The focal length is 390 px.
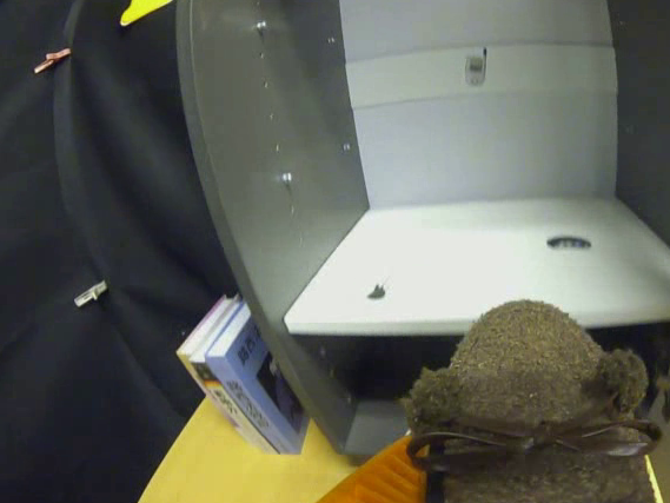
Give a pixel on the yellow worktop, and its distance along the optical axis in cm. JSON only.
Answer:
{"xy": [214, 492], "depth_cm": 45.1}

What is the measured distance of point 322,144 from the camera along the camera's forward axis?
39.8cm

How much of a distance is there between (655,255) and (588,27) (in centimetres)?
34.2

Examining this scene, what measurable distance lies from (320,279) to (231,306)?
200 mm

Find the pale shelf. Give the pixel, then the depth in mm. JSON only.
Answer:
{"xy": [497, 269], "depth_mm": 305}

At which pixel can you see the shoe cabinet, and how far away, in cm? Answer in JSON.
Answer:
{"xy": [261, 186], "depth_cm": 28.9}

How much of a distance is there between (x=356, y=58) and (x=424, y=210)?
0.835 ft

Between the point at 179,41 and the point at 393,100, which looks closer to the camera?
the point at 179,41

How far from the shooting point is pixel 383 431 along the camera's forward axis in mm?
366

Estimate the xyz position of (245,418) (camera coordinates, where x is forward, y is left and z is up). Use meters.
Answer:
(0.462, 0.135, -0.244)

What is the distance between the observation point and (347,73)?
0.465m

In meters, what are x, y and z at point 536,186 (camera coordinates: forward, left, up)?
(0.459, -0.263, 0.105)

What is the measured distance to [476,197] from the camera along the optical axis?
496 millimetres

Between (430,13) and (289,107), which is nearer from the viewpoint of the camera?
(289,107)

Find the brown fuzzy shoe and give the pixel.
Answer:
(530, 410)

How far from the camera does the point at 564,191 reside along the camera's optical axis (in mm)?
447

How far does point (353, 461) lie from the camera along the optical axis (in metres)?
0.461

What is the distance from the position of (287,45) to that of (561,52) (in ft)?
1.061

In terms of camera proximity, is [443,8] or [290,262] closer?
[290,262]

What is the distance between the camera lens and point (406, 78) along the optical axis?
1.458 ft

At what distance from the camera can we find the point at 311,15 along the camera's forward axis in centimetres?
35.2
